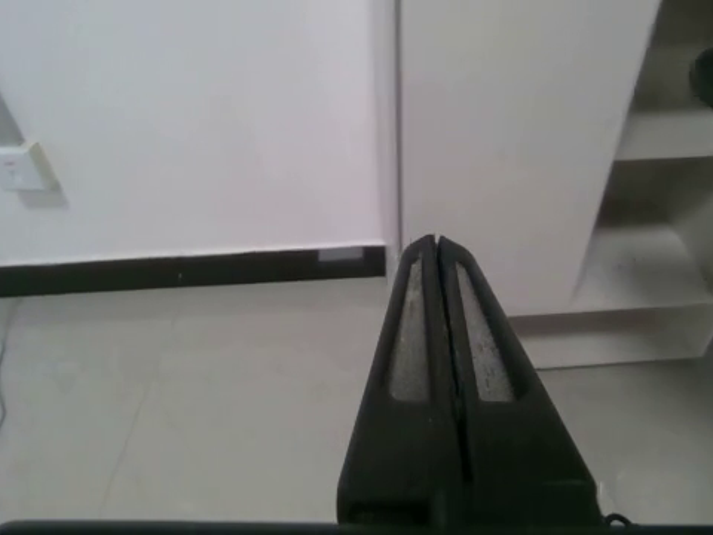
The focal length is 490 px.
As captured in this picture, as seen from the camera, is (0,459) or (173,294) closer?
(0,459)

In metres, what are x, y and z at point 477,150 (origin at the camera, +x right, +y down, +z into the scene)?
(0.114, -0.109, 0.451)

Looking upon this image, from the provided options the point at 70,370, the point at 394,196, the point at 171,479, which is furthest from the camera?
the point at 70,370

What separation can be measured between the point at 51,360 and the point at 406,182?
0.596 meters

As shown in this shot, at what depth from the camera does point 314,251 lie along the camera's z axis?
31.30 inches

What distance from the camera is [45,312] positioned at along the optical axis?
80.2 cm

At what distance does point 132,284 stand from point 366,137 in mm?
449

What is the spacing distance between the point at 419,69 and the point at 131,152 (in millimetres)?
469

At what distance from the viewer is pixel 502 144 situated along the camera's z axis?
44.9cm

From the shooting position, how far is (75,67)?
0.637 meters

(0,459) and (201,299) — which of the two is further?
(201,299)

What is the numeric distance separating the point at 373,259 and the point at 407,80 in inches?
16.62

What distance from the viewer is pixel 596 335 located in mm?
677

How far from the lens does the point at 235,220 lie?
0.767 meters

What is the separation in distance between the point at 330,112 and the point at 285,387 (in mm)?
380

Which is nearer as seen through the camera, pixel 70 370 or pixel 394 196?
pixel 394 196

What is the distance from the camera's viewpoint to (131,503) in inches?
22.51

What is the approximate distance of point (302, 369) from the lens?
0.696 metres

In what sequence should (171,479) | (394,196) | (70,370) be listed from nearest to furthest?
(394,196) → (171,479) → (70,370)

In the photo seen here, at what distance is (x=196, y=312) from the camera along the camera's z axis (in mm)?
782

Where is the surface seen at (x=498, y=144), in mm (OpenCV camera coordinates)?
(133, -115, 449)

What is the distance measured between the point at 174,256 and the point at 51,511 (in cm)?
37.4

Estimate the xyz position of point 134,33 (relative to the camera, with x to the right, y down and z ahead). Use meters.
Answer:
(-0.269, -0.284, 0.615)
